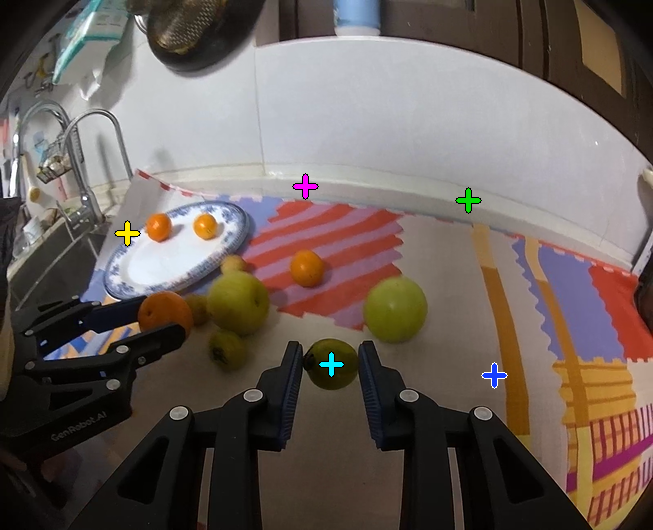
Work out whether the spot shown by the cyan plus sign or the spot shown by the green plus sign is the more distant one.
spot shown by the green plus sign
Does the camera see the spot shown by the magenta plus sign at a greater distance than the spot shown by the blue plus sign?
yes
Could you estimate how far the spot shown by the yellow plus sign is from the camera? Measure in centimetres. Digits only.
31.2
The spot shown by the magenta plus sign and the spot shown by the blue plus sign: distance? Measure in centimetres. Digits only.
31.8
